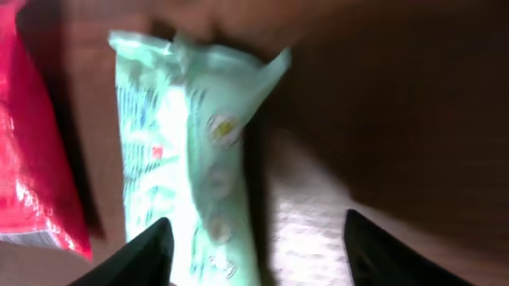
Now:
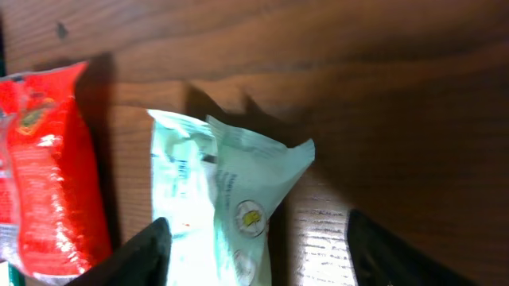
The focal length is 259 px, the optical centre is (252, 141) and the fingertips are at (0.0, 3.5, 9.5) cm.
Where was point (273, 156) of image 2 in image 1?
[244, 74]
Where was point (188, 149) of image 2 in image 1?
[154, 78]
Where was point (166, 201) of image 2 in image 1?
[137, 134]
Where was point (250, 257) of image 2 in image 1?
[225, 169]
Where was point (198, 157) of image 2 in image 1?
[165, 83]
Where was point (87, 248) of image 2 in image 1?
[52, 201]
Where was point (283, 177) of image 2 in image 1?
[254, 90]
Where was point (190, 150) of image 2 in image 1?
[156, 78]
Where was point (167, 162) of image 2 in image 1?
[132, 93]
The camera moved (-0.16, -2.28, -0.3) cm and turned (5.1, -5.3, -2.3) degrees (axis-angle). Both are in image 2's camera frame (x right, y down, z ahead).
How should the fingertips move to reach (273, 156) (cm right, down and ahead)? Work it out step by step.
In image 1: (244, 74)
Lens distortion: small
Without the rotation = (244, 74) rotated by (-5.1, 5.3, 2.3) degrees = (270, 98)
Parallax in y = 98 - 156 = -58 px
Pixels from centre = 98 - 141 = -43 px
Depth = (focal length * move down - pixels from centre * move ahead) / parallax = (259 * (-2.28) - (-43) * (-0.3)) / (-58) = (-590.52 - 12.9) / (-58) = -603.42 / (-58) = 10.4 cm
Right of the camera = (x - centre x) * depth / focal length = (273 - 252) * 10.4 / 259 = 0.8 cm
Down from the camera = (y - centre y) * depth / focal length = (156 - 141) * 10.4 / 259 = 0.6 cm
From the fingertips = (right, down, depth) - fingertips = (0.8, 0.6, 10.4) - (0.0, 3.5, 9.5) = (0.8, -2.9, 0.9) cm
Between the fingers? no
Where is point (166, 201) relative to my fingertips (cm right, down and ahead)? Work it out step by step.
In image 1: (137, 134)
Lens distortion: small
Without the rotation = (137, 134) rotated by (-5.1, 5.3, 2.3) degrees = (164, 153)
Parallax in y = 153 - 201 = -48 px
Pixels from centre = 153 - 141 = 12 px
Depth = (focal length * move down - pixels from centre * move ahead) / parallax = (259 * (-2.28) - 12 * (-0.3)) / (-48) = (-590.52 - (-3.6)) / (-48) = -586.92 / (-48) = 12.2 cm
Right of the camera = (x - centre x) * depth / focal length = (166 - 252) * 12.2 / 259 = -4.1 cm
Down from the camera = (y - centre y) * depth / focal length = (201 - 141) * 12.2 / 259 = 2.8 cm
From the fingertips = (right, down, depth) - fingertips = (-4.1, 2.8, 12.2) - (0.0, 3.5, 9.5) = (-4.1, -0.7, 2.7) cm
Between the fingers? no
